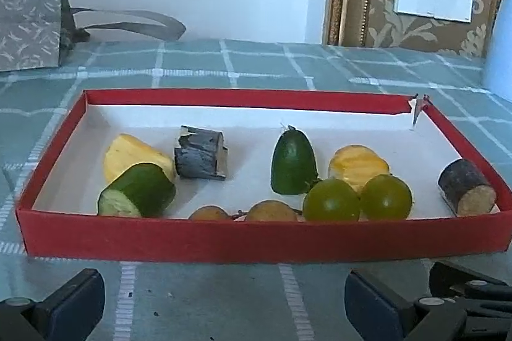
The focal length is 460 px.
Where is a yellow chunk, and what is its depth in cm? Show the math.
Position in the image: (125, 151)
Edges: (103, 159), (171, 158)
Span in pixels = √((171 − 103)² + (159 − 158)²) = 68 px
Real span ≈ 4.8 cm
Depth = focal length × real span ÷ span in pixels = 460 × 4.8 ÷ 68 = 32.5 cm
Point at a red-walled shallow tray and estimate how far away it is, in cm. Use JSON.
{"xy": [242, 112], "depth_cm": 41.5}
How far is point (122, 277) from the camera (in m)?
0.248
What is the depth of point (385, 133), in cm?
42.0
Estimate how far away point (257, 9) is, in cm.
84.0
